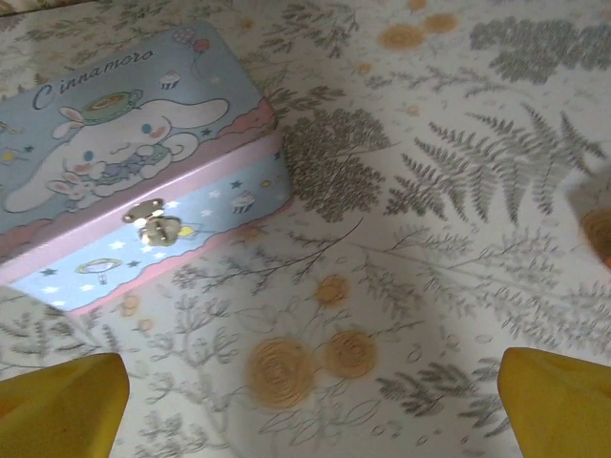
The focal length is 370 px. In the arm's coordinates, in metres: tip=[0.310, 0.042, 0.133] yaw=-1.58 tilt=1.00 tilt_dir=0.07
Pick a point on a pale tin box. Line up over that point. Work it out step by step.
Pale tin box: pixel (147, 153)
Spot straight below the gripper: (341, 416)
Gap right in the image ~ -0.093 m
Gap up in the image ~ 0.123 m
Image right, in the arm's axes = (cos(yaw), sin(yaw)) = (cos(-1.58), sin(-1.58)) = (-0.009, -1.000)
Image up, in the arm's axes = (-sin(yaw), cos(yaw)) = (1.000, -0.009)
Move = gap right * image right + gap up * image up = -0.093 * (-0.009, -1.000) + 0.123 * (1.000, -0.009) = (0.124, 0.092) m
Goal = tip + move = (0.310, 0.042) + (0.124, 0.092) = (0.434, 0.134) m
Length of the move = sqrt(0.124**2 + 0.092**2) = 0.154 m
Lined up to begin with (within 0.02 m)? 0.154 >= 0.02, so no
